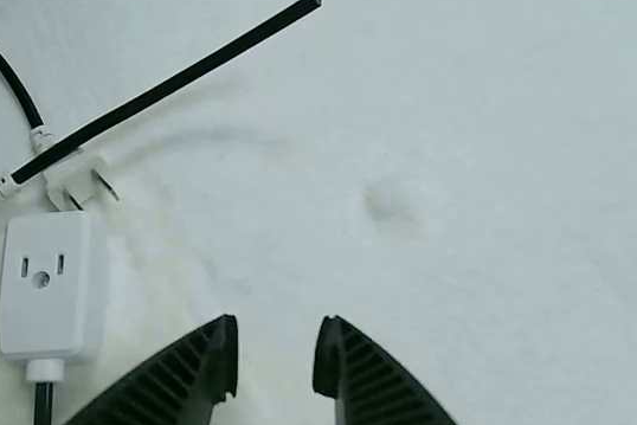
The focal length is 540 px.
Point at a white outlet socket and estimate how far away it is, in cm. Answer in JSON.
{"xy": [52, 284], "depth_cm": 17.0}
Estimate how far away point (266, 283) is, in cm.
18.7
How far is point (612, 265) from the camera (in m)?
0.18
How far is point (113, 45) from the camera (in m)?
0.23
